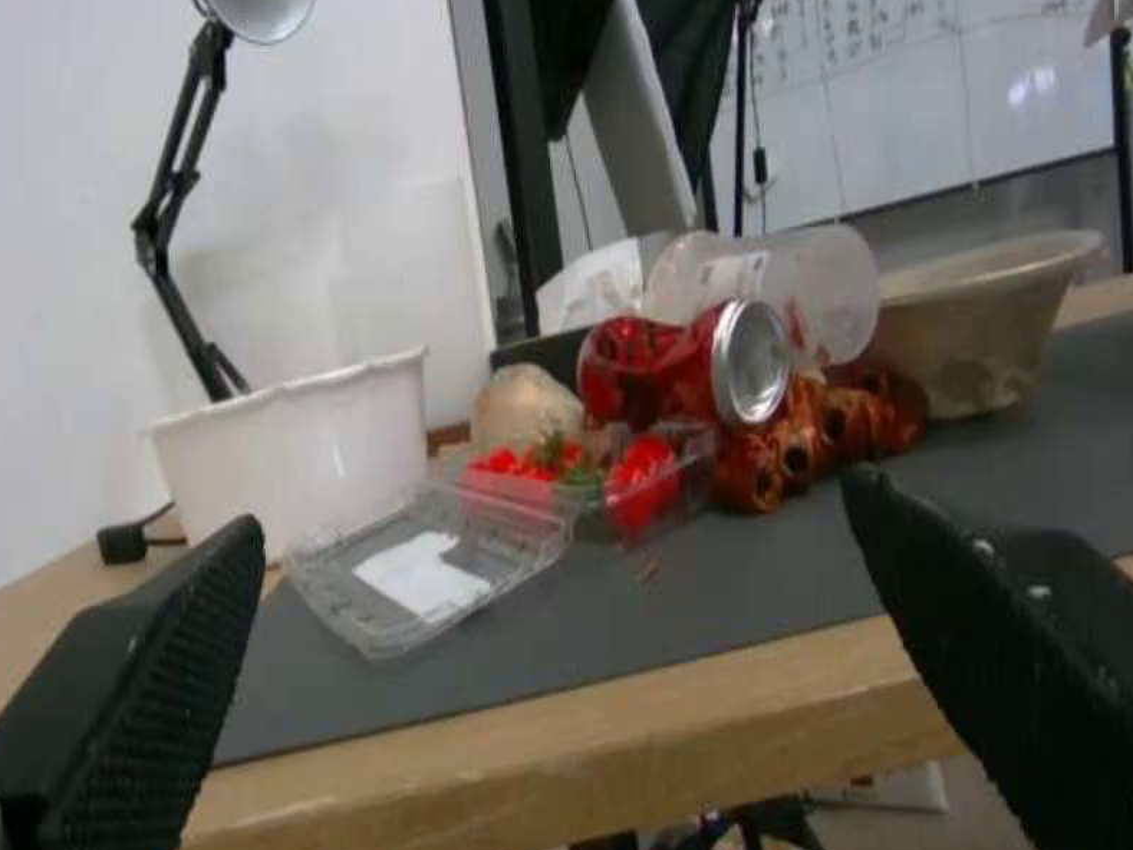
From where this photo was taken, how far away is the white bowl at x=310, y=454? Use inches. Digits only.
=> 18.8
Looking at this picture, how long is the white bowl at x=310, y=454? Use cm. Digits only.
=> 18.6
